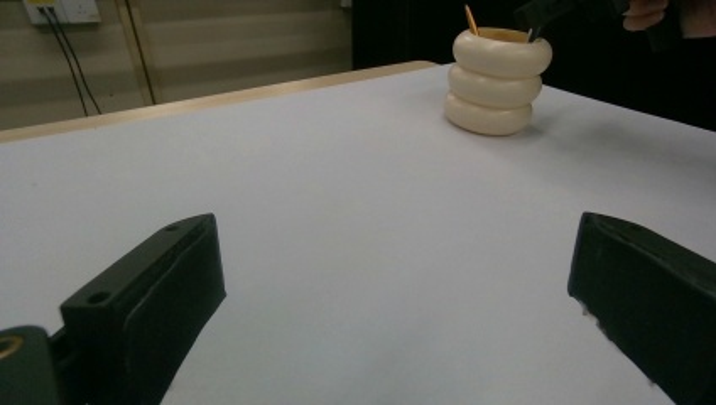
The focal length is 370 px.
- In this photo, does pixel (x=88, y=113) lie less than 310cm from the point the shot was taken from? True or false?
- True
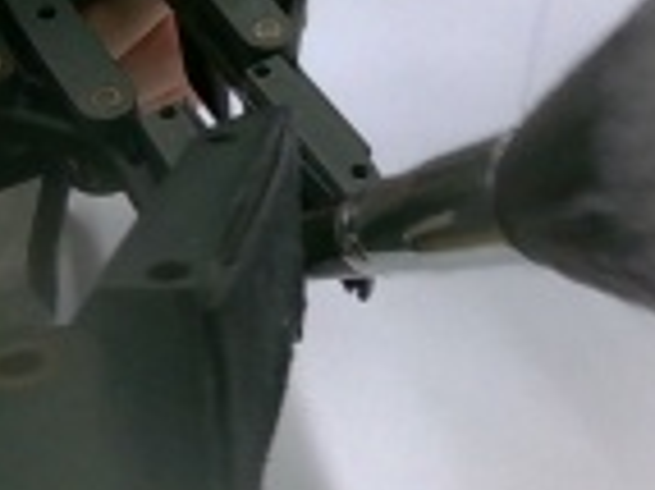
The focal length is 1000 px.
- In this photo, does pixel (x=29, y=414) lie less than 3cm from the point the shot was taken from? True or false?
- False
